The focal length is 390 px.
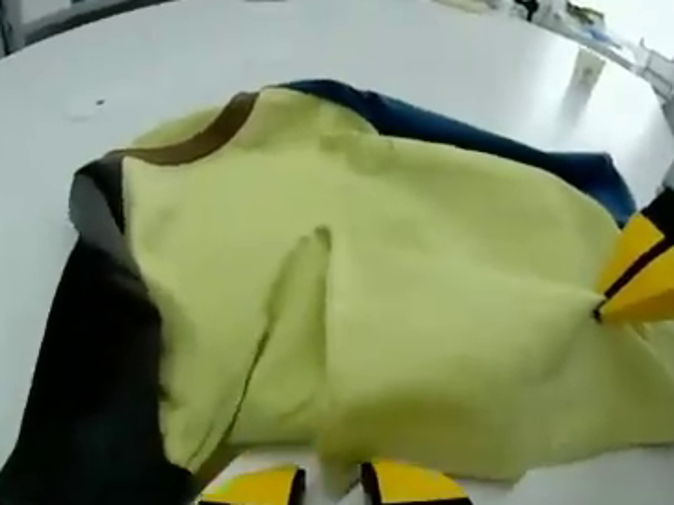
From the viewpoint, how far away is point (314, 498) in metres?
0.118

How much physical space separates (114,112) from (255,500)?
359 millimetres

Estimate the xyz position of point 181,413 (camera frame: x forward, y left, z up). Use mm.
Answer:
(127, 57, -57)

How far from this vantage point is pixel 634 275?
0.136 meters

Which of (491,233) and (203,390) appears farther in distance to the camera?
(491,233)

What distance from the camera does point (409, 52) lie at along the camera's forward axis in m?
0.533

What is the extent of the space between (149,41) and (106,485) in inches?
24.30

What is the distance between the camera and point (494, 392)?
125mm

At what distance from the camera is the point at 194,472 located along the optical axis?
0.379 feet

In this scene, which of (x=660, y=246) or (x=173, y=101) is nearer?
(x=660, y=246)

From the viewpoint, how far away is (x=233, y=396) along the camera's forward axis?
134 millimetres

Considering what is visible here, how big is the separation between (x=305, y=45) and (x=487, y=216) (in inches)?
16.03

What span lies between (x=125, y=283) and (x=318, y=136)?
0.602ft

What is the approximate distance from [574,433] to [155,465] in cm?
17.0

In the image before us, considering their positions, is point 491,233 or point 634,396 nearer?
point 634,396

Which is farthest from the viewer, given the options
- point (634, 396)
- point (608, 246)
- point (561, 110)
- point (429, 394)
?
point (561, 110)

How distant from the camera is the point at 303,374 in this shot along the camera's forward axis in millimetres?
144

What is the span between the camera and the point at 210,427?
4.95 inches

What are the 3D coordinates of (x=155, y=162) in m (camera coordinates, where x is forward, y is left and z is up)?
(0.222, 0.112, 0.057)

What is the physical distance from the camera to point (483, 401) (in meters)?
0.124

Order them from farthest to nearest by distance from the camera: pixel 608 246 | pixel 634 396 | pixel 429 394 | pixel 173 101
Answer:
pixel 173 101 > pixel 608 246 > pixel 634 396 > pixel 429 394

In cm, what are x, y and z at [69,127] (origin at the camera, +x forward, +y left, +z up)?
(29.2, 24.6, 12.2)

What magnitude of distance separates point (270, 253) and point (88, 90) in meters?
0.353
